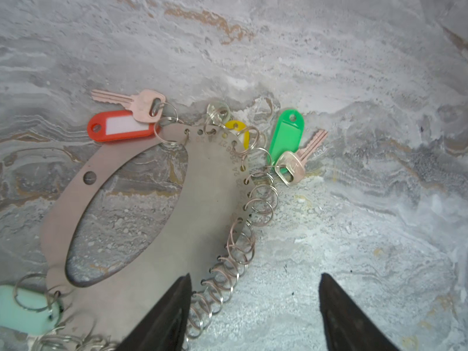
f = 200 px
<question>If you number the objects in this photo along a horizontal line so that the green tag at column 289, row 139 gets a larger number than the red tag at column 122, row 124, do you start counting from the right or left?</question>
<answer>left</answer>
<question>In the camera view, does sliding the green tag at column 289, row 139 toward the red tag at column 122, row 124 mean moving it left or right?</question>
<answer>left</answer>
